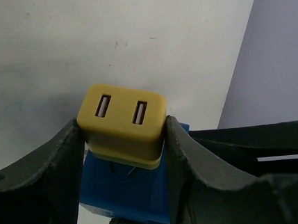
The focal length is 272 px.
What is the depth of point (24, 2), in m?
0.169
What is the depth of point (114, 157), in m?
0.148
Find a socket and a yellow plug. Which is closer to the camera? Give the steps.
Socket: at (123, 191), depth ≈ 15.3 cm
Yellow plug: at (123, 124), depth ≈ 12.4 cm
Depths: 12.4 < 15.3
Closer: yellow plug
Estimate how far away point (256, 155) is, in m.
0.196
